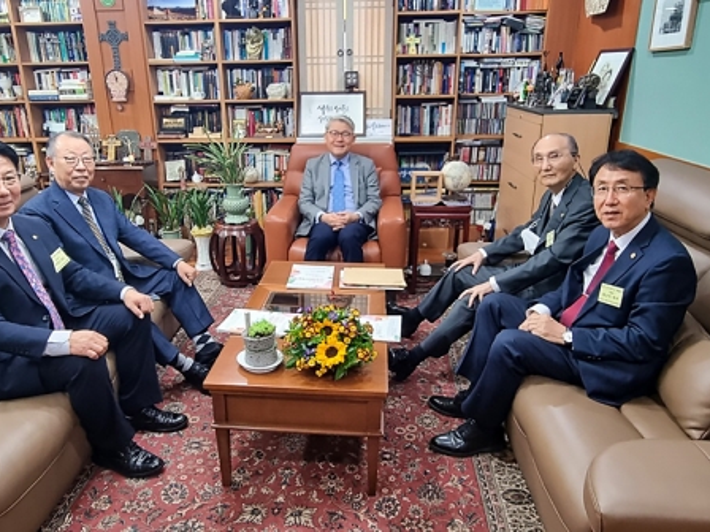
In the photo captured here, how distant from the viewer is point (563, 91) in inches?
140

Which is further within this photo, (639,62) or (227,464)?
(639,62)

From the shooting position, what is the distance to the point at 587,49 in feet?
12.6

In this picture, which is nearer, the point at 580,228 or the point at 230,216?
the point at 580,228

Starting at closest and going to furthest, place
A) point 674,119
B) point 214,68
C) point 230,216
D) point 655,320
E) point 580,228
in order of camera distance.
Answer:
point 655,320 < point 580,228 < point 674,119 < point 230,216 < point 214,68

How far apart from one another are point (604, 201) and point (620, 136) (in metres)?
1.78

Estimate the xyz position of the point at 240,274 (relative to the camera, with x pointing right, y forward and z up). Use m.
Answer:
(-0.78, 3.64, -0.06)

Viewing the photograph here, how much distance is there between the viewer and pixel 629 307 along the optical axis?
1810 mm

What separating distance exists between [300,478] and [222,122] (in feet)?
10.8

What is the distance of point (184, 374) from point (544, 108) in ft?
8.58

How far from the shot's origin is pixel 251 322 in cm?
204

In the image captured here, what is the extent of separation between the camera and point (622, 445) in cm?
136

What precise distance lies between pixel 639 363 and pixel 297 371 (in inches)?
42.4

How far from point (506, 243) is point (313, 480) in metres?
1.46

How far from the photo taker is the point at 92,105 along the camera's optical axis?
448 cm

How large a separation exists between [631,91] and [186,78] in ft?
10.6

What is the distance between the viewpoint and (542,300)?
2225 millimetres

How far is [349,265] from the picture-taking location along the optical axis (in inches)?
112

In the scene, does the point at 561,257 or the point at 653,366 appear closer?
the point at 653,366

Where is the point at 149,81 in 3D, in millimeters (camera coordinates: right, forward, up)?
(-1649, 4265, 1482)

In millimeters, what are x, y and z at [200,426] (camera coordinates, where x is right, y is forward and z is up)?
(-651, 2249, -677)

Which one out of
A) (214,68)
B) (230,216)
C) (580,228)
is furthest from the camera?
(214,68)

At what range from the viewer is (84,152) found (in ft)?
7.48
